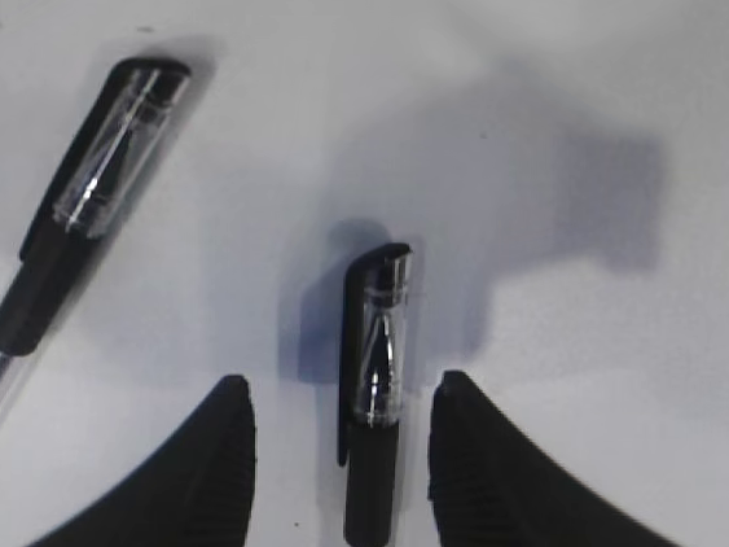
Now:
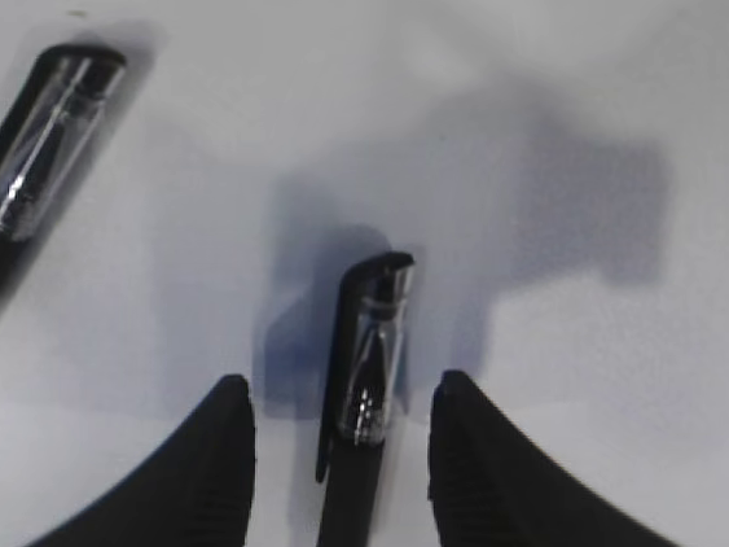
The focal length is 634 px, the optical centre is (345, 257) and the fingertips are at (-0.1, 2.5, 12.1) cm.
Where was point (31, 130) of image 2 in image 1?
[105, 137]
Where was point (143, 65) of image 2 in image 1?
[205, 74]
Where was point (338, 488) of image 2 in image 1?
[358, 470]
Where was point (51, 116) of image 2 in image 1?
[123, 123]
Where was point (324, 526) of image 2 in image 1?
[348, 508]
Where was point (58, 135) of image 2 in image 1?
[129, 141]
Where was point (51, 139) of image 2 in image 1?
[123, 144]
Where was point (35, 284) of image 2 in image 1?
[105, 276]
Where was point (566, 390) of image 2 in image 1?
[570, 371]
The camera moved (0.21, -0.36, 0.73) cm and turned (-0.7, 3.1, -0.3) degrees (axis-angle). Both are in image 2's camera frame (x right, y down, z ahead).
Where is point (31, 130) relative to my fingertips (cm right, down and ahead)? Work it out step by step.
Same point in image 1: (105, 137)
Lens distortion: small
Without the rotation = (105, 137) rotated by (0.7, -3.1, 0.3) degrees = (65, 125)
Parallax in x = 65 - 31 = 34 px
Pixels from centre = 65 - 345 = -280 px
Depth = (focal length * move right - pixels from centre * move ahead) / parallax = (634 * 0.21 - (-280) * 0.73) / 34 = (133.14 - (-204.4)) / 34 = 337.54 / 34 = 9.9 cm
Right of the camera = (x - centre x) * depth / focal length = (31 - 345) * 9.9 / 634 = -4.9 cm
Down from the camera = (y - centre y) * depth / focal length = (130 - 257) * 9.9 / 634 = -2.0 cm
From the fingertips = (right, down, depth) - fingertips = (-4.9, -2.0, 9.9) - (-0.1, 2.5, 12.1) = (-4.8, -4.5, -2.2) cm
Is that point where the fingertips would close? no
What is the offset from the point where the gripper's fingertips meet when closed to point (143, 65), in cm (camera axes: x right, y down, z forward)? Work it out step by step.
Same point in image 1: (205, 74)
Lens distortion: small
Without the rotation = (205, 74) rotated by (0.7, -3.1, 0.3) degrees = (169, 62)
Parallax in x = 169 - 143 = 26 px
Pixels from centre = 169 - 345 = -176 px
Depth = (focal length * move right - pixels from centre * move ahead) / parallax = (634 * 0.21 - (-176) * 0.73) / 26 = (133.14 - (-128.48)) / 26 = 261.62 / 26 = 10.1 cm
Right of the camera = (x - centre x) * depth / focal length = (143 - 345) * 10.1 / 634 = -3.2 cm
Down from the camera = (y - centre y) * depth / focal length = (65 - 257) * 10.1 / 634 = -3.1 cm
From the fingertips = (right, down, depth) - fingertips = (-3.2, -3.1, 10.1) - (-0.1, 2.5, 12.1) = (-3.1, -5.6, -2.0) cm
Is that point where the fingertips would close? no
